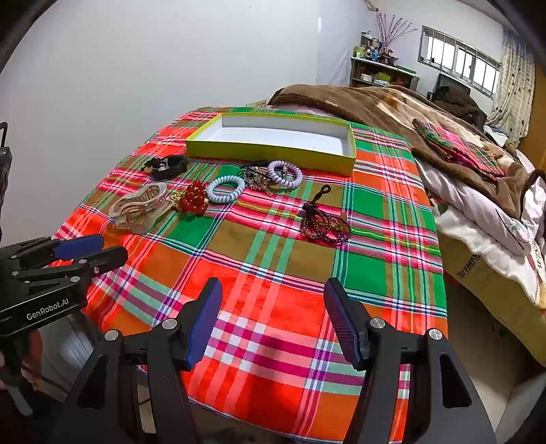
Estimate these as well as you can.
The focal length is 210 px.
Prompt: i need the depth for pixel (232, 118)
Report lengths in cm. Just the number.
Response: 41.0

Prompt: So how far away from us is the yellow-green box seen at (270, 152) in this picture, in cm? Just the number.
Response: 29.5

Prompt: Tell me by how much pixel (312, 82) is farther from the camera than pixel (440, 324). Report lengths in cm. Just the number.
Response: 132.6

